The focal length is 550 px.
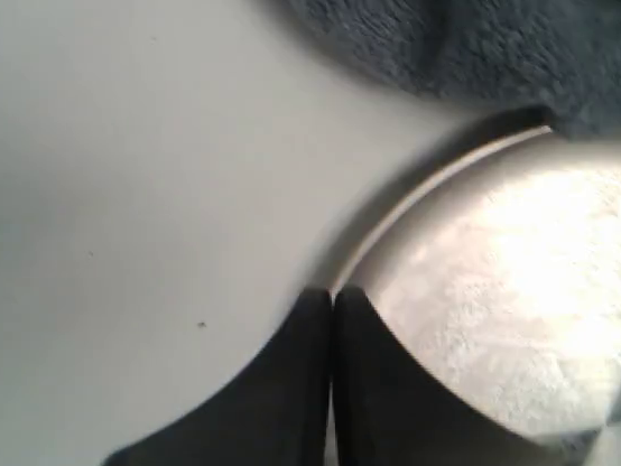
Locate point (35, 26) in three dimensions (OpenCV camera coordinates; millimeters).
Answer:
(-104, -79, 211)

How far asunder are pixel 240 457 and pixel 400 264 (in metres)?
0.167

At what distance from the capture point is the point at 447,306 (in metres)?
0.221

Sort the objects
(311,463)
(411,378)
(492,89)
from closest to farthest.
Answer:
(311,463)
(411,378)
(492,89)

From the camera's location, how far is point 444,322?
0.221m

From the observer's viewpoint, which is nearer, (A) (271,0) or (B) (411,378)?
(B) (411,378)

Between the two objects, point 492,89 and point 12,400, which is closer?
point 492,89

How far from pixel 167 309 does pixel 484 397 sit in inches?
5.10

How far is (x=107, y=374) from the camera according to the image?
216 mm

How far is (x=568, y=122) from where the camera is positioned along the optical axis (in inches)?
6.43

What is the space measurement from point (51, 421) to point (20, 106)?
0.390 ft

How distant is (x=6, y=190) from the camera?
21.2 cm

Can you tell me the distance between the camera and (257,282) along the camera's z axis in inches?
8.60

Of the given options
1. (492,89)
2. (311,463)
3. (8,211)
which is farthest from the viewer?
(8,211)

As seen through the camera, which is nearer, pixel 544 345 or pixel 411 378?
pixel 411 378

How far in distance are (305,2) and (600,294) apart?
163mm

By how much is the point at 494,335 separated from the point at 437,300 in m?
0.027

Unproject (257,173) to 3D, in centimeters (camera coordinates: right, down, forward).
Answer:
(-2.1, -2.4, 21.7)

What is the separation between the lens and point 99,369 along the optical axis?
0.216m

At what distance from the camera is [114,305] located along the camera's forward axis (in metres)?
0.215

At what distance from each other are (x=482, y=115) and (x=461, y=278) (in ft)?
0.217

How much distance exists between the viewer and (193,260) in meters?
0.216

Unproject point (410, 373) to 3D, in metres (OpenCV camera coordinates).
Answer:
(0.015, 0.020, 0.082)
